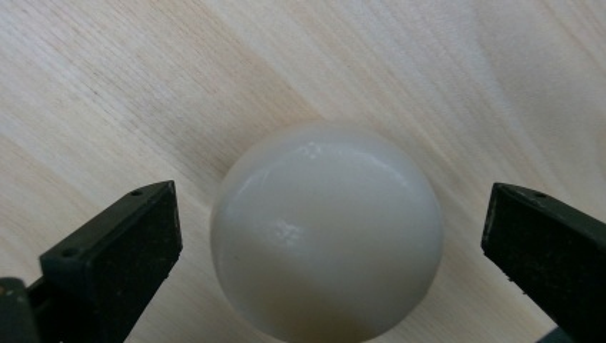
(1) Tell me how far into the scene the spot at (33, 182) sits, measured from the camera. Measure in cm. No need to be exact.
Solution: 12 centimetres.
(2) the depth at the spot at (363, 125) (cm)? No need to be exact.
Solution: 11 centimetres.
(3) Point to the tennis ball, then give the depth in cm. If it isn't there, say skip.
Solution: skip
